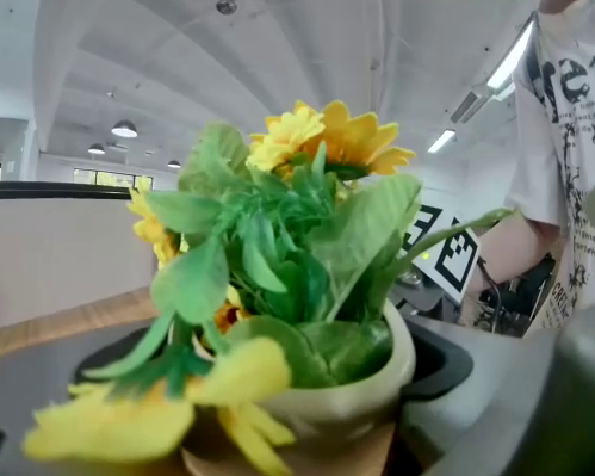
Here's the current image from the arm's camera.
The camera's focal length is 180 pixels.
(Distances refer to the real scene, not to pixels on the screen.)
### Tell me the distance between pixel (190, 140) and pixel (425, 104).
21.2ft

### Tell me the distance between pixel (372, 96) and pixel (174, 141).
19.3ft

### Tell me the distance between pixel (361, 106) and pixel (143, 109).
17.6ft

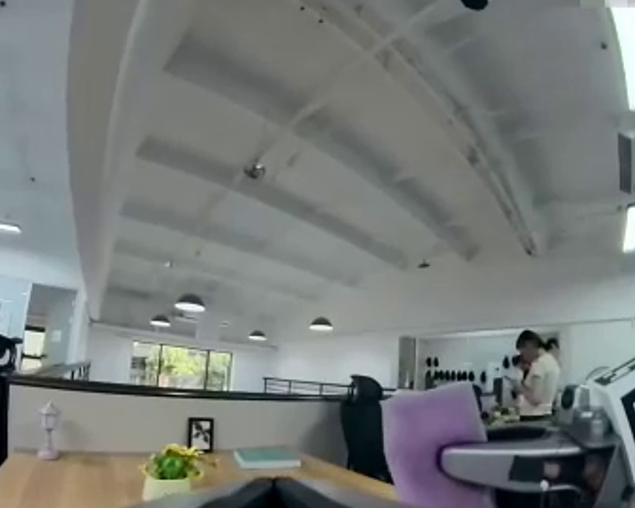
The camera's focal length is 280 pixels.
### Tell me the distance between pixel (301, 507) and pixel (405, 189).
14.0ft

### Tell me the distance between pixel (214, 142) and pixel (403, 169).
7.5ft

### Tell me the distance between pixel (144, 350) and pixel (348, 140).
15.8ft

